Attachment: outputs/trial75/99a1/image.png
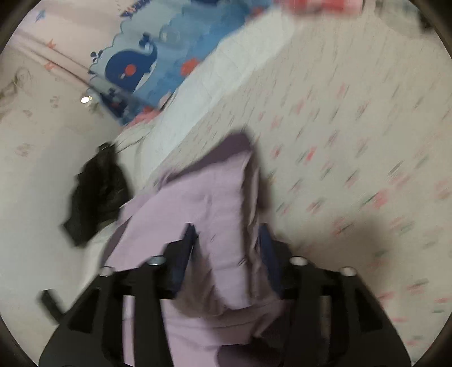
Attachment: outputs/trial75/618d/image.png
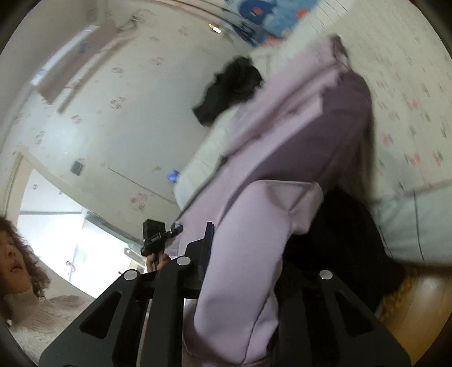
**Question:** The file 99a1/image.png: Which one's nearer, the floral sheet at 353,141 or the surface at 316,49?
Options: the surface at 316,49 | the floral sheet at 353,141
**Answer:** the floral sheet at 353,141

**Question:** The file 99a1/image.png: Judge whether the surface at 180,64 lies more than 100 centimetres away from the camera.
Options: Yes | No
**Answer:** No

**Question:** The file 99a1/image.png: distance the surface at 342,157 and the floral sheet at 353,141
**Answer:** 2.1 centimetres

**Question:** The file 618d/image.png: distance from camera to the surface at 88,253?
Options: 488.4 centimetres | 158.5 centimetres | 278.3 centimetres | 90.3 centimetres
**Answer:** 278.3 centimetres

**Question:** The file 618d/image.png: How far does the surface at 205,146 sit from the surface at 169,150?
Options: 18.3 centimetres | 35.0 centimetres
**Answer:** 35.0 centimetres

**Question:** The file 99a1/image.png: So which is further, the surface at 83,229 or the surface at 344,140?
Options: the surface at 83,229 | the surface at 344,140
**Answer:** the surface at 83,229

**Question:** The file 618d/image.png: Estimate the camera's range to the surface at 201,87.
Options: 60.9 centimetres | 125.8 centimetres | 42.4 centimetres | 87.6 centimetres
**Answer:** 125.8 centimetres

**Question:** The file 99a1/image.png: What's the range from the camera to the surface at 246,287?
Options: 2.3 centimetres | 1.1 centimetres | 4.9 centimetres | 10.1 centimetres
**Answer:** 10.1 centimetres

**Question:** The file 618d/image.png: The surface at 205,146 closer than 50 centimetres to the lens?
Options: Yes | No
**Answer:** No

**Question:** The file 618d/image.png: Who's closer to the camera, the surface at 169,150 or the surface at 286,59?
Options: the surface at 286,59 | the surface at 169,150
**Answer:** the surface at 286,59

